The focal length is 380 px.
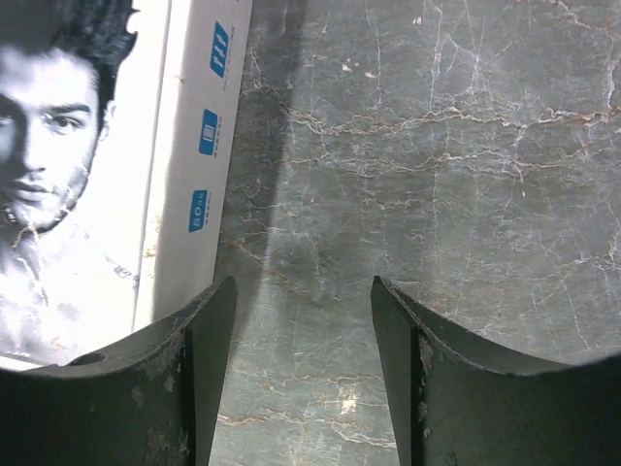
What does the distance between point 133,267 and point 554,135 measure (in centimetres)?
17.1

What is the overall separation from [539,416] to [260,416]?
16.4 cm

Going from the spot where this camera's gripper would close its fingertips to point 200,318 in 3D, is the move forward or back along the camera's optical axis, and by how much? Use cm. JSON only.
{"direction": "back", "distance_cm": 4.7}

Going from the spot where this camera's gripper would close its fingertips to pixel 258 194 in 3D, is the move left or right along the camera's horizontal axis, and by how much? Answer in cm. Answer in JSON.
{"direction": "left", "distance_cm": 2.1}

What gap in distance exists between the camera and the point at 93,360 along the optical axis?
0.242ft

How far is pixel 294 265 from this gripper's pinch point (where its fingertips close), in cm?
2.8

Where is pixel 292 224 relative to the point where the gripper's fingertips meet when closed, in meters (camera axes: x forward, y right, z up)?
(0.025, -0.005, 0.025)

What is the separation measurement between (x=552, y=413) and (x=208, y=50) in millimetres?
131

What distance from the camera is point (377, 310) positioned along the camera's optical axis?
138 mm

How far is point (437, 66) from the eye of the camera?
15.9 centimetres

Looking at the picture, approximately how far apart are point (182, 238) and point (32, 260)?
48 mm

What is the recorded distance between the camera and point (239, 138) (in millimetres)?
172

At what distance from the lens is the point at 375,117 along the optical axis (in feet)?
0.538

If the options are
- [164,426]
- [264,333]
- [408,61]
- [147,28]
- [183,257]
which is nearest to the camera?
[164,426]

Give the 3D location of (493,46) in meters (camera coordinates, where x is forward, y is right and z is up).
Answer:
(0.155, 0.076, 0.078)

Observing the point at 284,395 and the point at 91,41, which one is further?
the point at 284,395

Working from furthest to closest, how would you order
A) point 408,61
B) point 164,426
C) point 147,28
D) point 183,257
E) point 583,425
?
point 408,61, point 183,257, point 147,28, point 164,426, point 583,425

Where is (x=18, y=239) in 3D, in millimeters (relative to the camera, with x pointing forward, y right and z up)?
(122, -94, -2)

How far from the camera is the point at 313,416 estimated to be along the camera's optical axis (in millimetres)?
185

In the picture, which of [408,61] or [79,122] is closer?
[79,122]

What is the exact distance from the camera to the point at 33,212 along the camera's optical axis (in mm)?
120

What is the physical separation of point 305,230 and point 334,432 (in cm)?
10.0

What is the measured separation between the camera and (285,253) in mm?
176

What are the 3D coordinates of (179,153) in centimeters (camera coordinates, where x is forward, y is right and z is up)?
(11.8, -4.0, 2.5)

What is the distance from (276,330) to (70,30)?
5.47 inches

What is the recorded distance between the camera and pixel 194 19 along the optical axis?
0.111 m

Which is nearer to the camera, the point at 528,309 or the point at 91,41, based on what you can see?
the point at 91,41
